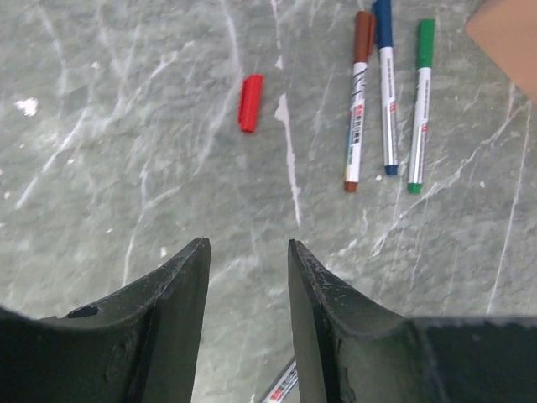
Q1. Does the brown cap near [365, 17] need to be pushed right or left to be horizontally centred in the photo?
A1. left

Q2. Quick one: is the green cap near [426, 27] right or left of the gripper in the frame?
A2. right

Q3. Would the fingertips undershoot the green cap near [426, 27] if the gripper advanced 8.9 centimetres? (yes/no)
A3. yes

